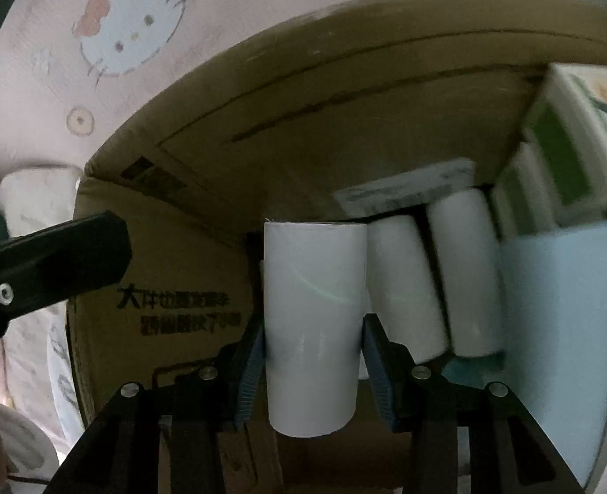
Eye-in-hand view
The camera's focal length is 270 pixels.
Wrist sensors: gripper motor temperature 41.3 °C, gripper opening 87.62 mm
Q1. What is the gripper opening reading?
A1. The gripper opening reading is 87.62 mm.

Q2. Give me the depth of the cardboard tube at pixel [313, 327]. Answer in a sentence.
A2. The distance between the camera and the cardboard tube at pixel [313, 327] comes out to 9.5 centimetres.

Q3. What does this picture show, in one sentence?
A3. It shows a gripper holding a white cylinder above an open cardboard box with other items in it.

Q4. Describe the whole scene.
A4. A black gripper holds a white cylinder over an open cardboard box. More white cylinders and some white and green cartons are inside the box, along with a pale blue object on the right. Pink fabric with a cartoon cat face lies outside the box.

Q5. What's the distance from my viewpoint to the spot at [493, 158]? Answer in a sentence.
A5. The spot at [493, 158] appears at a camera distance of 11.2 centimetres.

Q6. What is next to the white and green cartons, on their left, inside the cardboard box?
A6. White cylinders are to the left of the cartons.

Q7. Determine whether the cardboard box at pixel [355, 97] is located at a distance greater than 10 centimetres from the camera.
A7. No.

